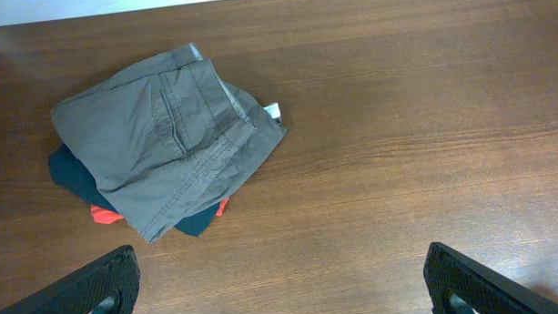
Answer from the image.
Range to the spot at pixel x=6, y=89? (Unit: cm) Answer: approx. 58.7 cm
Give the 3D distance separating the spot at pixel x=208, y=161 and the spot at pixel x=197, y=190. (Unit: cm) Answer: approx. 4.6 cm
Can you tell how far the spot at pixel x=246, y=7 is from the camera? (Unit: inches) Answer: approx. 25.3 in
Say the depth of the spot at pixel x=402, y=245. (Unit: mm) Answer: approx. 490 mm
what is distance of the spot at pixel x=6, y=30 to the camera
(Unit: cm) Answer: approx. 63.2 cm
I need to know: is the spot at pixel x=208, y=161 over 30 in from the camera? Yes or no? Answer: no
